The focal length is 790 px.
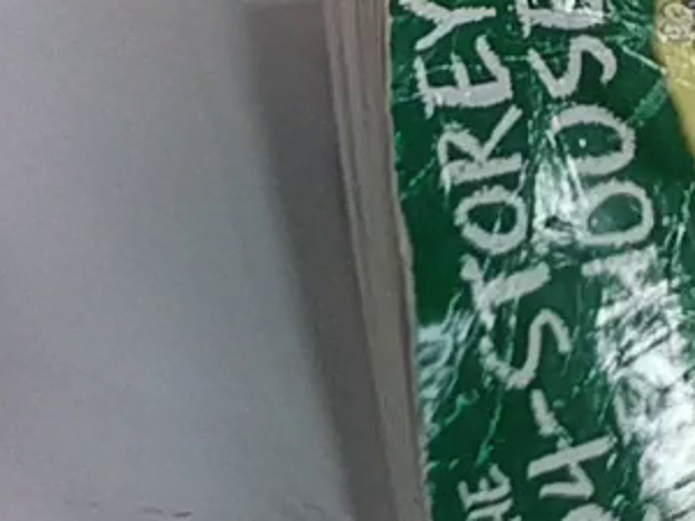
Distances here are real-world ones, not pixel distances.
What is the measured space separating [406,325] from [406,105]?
0.103ft

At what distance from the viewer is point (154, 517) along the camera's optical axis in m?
0.143

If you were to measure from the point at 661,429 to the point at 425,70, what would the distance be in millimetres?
70

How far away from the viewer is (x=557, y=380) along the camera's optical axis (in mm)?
117

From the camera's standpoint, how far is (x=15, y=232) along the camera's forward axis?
14.6cm

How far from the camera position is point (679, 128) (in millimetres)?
115

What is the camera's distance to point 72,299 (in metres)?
0.147

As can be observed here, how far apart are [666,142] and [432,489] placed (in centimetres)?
6.5

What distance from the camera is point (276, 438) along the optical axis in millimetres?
149

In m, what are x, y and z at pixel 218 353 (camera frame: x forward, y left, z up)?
(0.149, 0.025, -0.017)

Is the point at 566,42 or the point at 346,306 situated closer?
the point at 566,42

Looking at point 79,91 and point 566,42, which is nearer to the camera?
point 566,42

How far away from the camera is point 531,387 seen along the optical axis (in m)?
0.117

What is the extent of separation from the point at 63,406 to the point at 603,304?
100mm

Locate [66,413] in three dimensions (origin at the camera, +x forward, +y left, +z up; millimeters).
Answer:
(143, 54, -28)

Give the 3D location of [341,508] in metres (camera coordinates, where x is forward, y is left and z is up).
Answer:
(0.149, 0.002, -0.048)

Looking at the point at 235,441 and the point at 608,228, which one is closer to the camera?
the point at 608,228

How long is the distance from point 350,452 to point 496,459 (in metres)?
0.041

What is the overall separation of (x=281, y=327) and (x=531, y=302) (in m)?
0.055

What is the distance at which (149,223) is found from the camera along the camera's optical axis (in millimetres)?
151

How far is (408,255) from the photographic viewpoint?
0.111 metres
